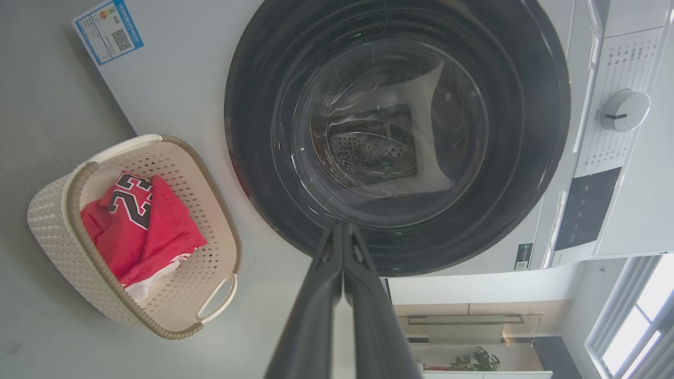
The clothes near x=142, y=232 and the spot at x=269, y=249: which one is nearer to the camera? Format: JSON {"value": "clothes near x=142, y=232"}
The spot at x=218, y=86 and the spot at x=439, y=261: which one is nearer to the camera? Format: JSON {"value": "spot at x=218, y=86"}
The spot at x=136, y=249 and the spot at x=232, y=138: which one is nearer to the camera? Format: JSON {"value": "spot at x=136, y=249"}
